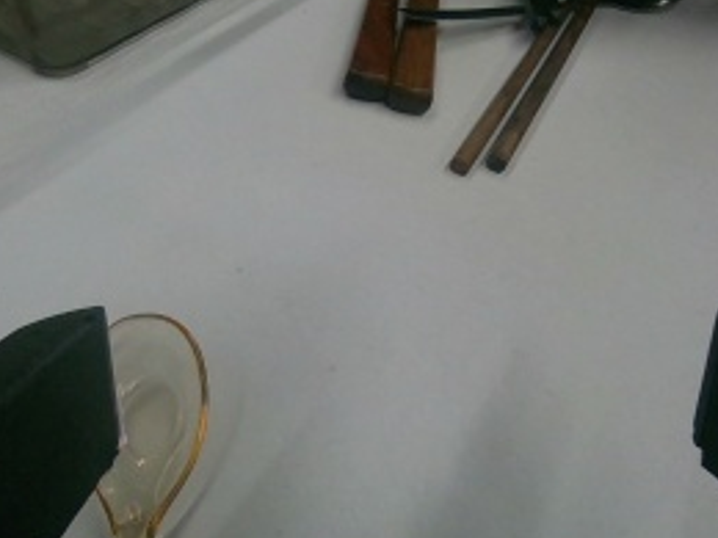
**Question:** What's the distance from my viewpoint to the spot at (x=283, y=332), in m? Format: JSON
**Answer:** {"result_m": 0.158}

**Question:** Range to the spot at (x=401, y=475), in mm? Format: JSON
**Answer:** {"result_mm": 137}

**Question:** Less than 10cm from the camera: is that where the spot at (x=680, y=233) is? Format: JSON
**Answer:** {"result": false}

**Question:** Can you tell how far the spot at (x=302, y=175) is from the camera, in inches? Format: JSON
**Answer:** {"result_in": 7.8}

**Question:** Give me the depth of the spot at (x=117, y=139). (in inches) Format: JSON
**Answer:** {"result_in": 7.8}

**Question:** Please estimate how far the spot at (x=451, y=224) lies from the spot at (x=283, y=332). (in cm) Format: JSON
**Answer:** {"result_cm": 6.8}

